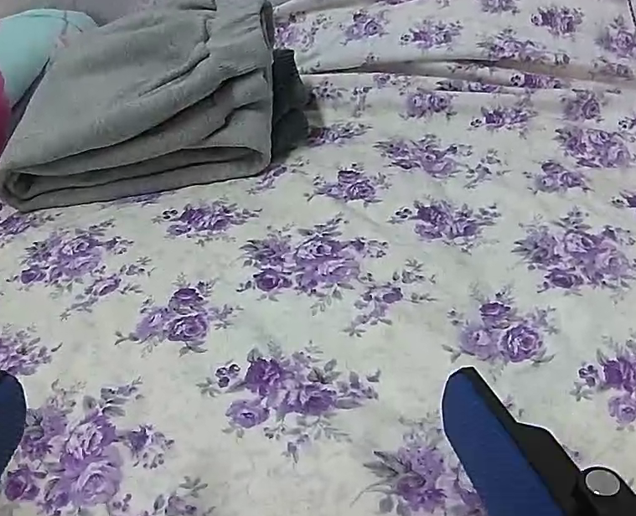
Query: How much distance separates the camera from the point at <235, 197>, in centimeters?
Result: It's 36.9 cm away.
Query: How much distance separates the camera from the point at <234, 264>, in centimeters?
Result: It's 29.6 cm away.
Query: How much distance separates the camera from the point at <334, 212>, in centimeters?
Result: It's 33.4 cm away.
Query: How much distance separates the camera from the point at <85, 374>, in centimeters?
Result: It's 22.7 cm away.
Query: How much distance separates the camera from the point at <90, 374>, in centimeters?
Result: It's 22.8 cm away.
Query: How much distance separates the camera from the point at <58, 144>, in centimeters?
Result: It's 35.5 cm away.
